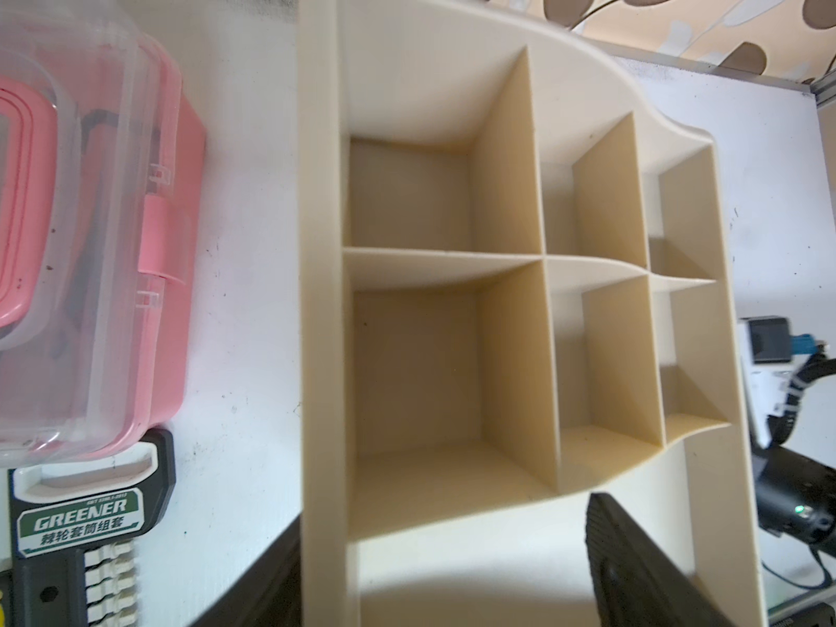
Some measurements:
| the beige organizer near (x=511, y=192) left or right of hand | right |
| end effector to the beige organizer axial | 6.2 cm |
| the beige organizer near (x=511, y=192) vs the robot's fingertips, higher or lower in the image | higher |
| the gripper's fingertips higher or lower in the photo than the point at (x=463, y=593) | higher |
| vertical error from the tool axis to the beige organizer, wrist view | up by 6.9 cm |
